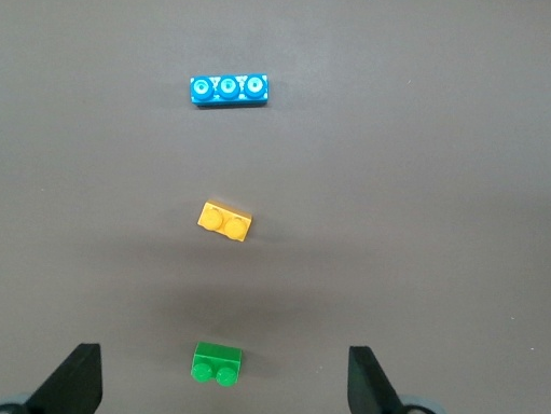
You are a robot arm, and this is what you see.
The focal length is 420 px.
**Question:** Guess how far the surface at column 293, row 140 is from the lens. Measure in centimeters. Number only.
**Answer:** 55.6

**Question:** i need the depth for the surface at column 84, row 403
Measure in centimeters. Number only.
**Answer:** 13.8

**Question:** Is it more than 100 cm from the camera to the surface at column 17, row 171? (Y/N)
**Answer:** N

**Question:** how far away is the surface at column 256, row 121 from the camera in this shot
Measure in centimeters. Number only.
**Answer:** 55.0

